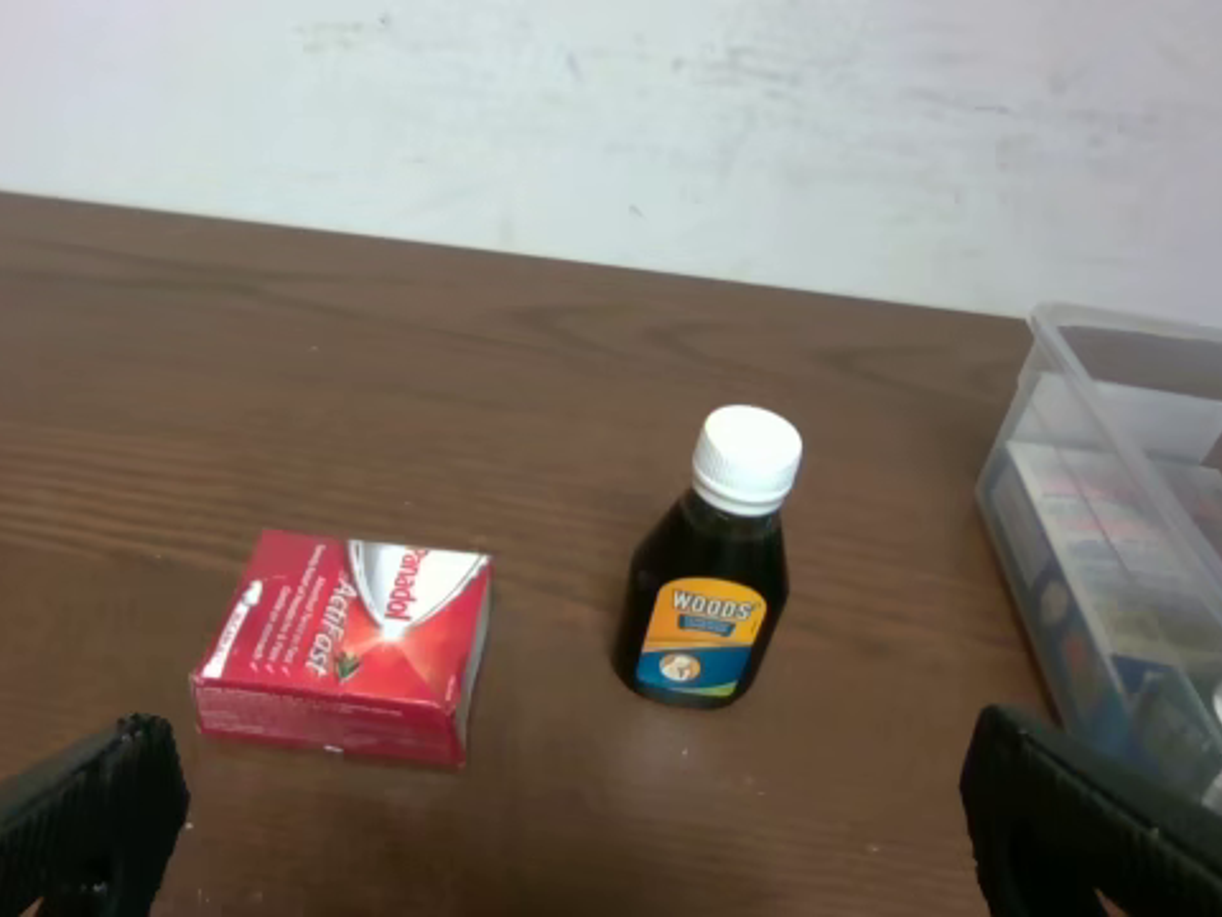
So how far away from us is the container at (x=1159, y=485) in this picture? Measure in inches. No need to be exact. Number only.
11
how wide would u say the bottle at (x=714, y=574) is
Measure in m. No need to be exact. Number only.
0.05
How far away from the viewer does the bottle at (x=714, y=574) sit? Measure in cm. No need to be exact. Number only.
26
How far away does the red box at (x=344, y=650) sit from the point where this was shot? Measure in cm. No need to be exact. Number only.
26
